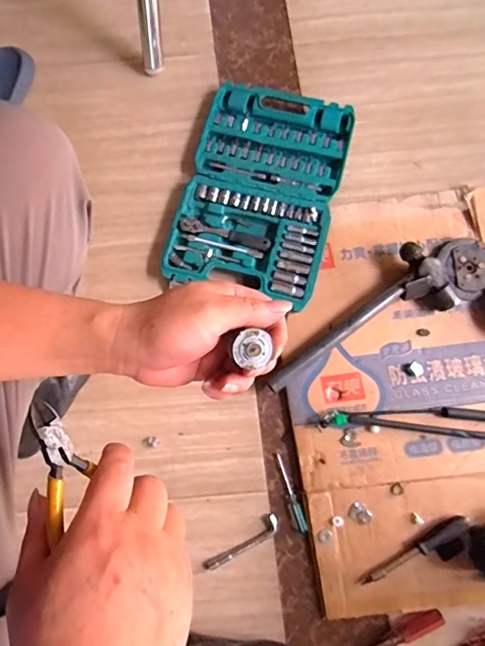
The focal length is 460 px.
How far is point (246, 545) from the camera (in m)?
0.669
